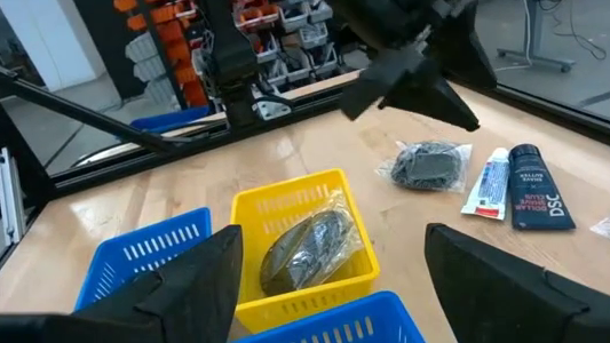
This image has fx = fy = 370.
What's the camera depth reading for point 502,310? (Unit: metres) 0.07 meters
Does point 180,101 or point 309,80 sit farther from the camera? point 180,101
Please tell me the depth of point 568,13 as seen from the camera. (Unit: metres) 3.70 meters
